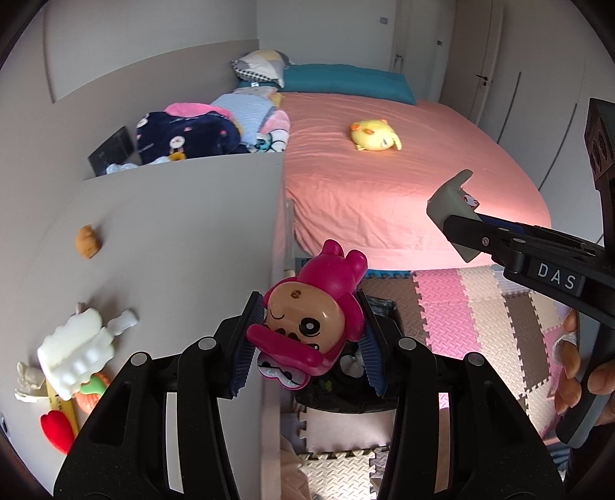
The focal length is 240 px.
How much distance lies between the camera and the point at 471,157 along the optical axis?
3.309ft

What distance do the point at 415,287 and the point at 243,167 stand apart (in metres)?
0.991

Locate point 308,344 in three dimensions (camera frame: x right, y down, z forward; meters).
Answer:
(0.000, 0.037, 0.083)

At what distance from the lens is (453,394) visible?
2.25 inches

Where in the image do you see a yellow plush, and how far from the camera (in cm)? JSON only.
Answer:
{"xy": [375, 135], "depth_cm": 88.5}

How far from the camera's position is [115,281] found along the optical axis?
19.9 centimetres

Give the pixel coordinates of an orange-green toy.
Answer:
[90, 392]

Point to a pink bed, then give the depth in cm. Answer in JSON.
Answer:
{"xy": [384, 177], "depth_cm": 81.5}

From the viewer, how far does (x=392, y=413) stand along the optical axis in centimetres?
70.0

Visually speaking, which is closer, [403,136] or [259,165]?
[259,165]

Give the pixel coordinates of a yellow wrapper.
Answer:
[63, 408]

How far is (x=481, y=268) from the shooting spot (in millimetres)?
1114

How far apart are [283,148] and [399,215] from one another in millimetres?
502

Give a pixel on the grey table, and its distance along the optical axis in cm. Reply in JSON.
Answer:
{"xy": [185, 239], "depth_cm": 24.2}

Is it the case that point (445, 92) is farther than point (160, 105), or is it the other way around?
point (445, 92)

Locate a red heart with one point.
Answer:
(58,431)

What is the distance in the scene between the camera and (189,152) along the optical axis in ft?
1.599

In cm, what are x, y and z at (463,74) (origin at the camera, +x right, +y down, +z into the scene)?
(192.4, -212.7, 188.0)

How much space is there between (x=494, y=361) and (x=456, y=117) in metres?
1.824

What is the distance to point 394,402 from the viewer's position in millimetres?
542

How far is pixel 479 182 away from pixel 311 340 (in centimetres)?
114.6

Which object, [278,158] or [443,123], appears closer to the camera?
[278,158]

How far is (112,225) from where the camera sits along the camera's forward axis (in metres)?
0.255
